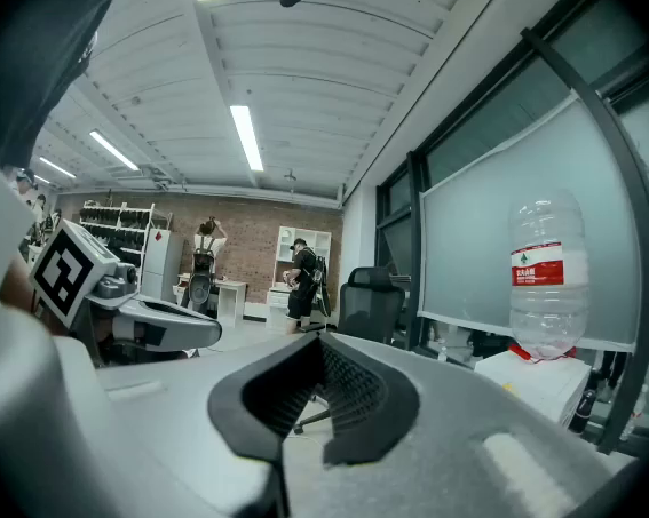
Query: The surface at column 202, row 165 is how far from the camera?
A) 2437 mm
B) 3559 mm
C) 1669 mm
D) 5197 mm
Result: A
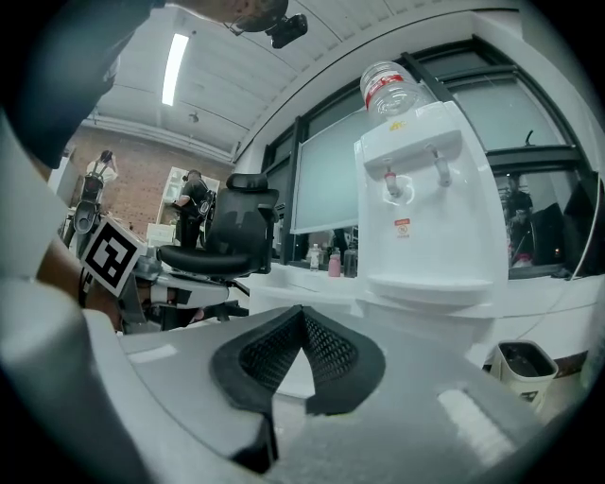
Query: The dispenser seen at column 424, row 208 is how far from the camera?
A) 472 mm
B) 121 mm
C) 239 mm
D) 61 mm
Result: C
